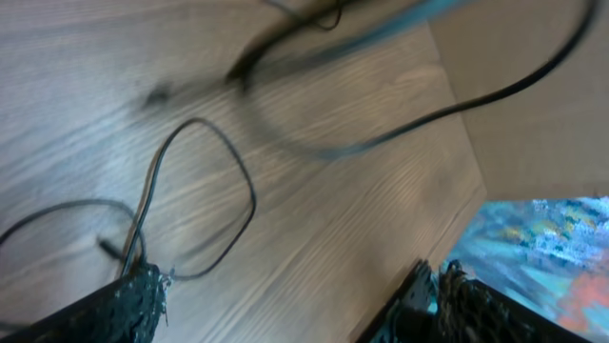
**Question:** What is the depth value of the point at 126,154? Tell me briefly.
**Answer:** Roughly 351 millimetres.

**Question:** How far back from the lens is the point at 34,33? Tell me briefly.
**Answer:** 314 millimetres from the camera.

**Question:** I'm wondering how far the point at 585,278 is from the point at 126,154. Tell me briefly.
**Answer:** 1166 millimetres

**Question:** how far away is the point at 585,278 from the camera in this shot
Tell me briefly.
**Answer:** It's about 865 millimetres away.

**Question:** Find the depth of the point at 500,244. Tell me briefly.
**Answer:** Estimated at 985 millimetres.

